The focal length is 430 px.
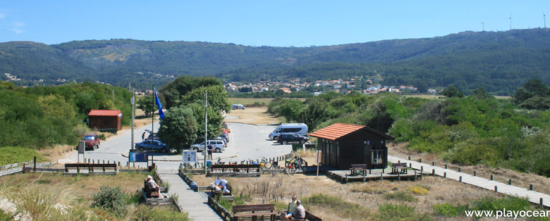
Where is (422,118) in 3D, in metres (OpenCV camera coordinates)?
(16.38, 0.91, 47.26)

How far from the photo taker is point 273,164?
91.3 ft

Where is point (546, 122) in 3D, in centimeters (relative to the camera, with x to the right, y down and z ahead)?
(2774, 126, 4323)

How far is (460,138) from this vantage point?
1434 inches

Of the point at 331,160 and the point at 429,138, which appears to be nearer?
the point at 331,160

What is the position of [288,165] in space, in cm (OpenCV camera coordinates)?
(84, 353, 2718)

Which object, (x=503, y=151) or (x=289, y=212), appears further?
(x=503, y=151)

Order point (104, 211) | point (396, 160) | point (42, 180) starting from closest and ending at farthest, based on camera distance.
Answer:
point (104, 211), point (42, 180), point (396, 160)

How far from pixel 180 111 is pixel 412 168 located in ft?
65.0

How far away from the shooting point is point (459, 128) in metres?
38.7

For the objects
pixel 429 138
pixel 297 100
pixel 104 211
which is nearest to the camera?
pixel 104 211

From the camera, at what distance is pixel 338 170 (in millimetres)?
25953

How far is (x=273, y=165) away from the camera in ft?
90.5

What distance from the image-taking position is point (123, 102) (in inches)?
3036

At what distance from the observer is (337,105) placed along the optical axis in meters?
78.5

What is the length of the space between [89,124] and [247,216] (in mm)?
43915

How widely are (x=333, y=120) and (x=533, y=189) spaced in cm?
3362

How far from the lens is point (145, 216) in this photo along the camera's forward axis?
43.7 feet

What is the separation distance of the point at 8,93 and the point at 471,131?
147ft

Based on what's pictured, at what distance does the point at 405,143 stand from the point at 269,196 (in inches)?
986

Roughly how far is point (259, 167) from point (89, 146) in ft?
63.4

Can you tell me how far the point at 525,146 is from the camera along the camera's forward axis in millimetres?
29780

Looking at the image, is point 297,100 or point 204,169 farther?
point 297,100
